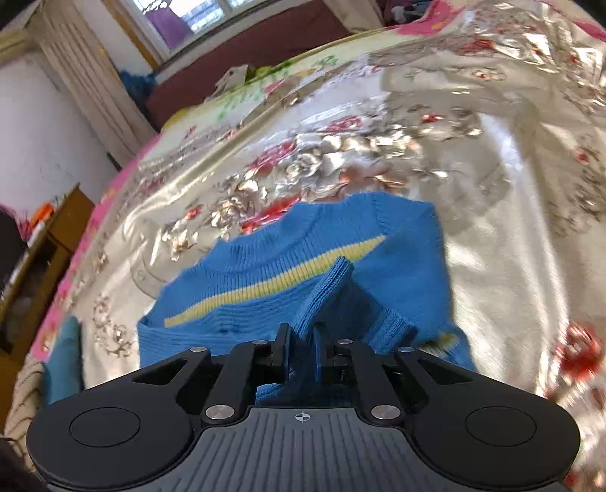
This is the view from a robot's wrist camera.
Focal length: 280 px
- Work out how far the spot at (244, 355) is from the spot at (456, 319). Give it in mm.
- 173 mm
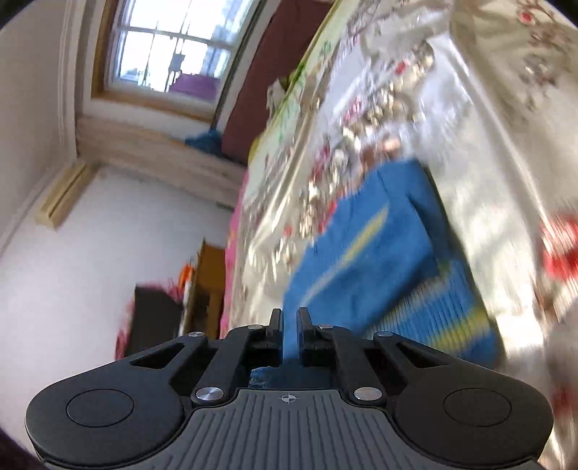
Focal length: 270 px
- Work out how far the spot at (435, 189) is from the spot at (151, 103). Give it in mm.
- 2760 mm
